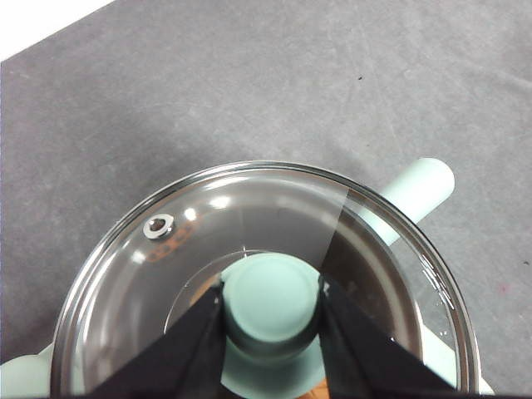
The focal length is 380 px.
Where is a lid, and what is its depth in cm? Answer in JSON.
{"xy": [259, 226], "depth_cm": 18.4}
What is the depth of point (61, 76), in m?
0.411
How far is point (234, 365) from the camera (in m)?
0.114
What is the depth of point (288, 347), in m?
0.104
